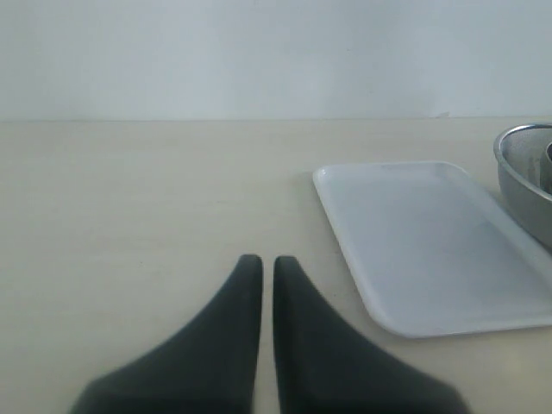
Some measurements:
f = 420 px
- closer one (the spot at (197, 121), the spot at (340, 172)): The spot at (340, 172).
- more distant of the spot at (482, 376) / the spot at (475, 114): The spot at (475, 114).
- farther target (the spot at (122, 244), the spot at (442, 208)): The spot at (442, 208).
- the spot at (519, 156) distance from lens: 0.476 meters.
